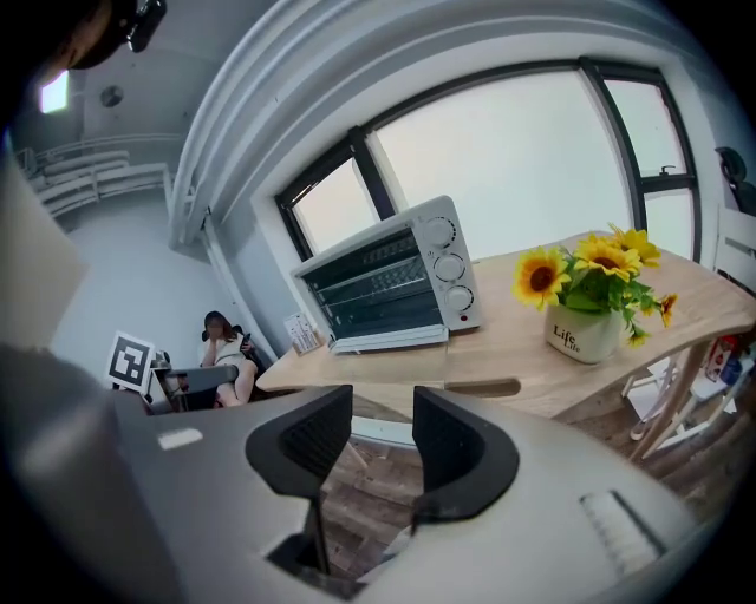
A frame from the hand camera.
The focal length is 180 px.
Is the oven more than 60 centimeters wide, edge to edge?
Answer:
No.
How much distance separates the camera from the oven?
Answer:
39 centimeters.
